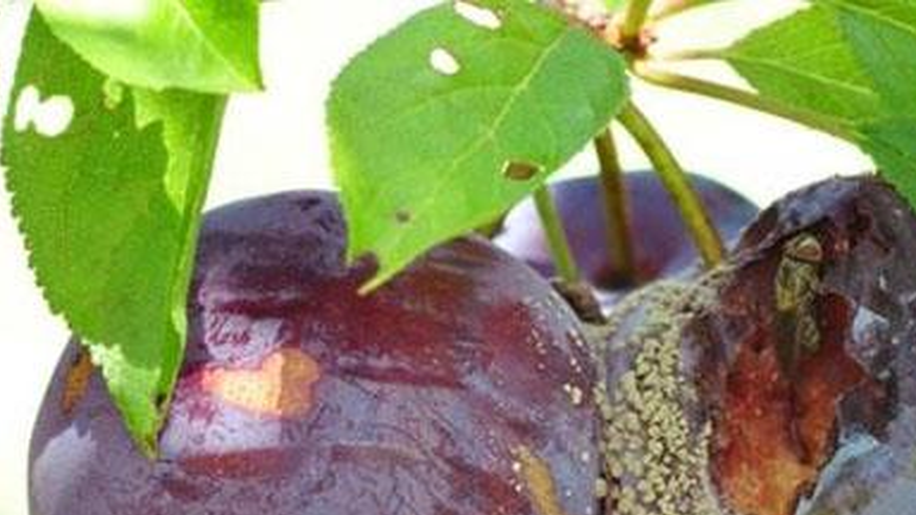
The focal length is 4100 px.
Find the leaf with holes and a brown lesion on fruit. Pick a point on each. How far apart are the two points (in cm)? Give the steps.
Leaf with holes: at (110, 215), depth ≈ 28.3 cm
Brown lesion on fruit: at (785, 392), depth ≈ 30.2 cm
Gap across the image ≈ 4.9 cm
Depth gap = 30.2 - 28.3 = 1.9 cm
Total distance = √(gap across the image² + depth gap²) = √(4.9² + 1.9²) = 5.3 cm
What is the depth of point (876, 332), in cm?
29.9
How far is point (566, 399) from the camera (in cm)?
30.1
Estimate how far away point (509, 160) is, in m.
0.269
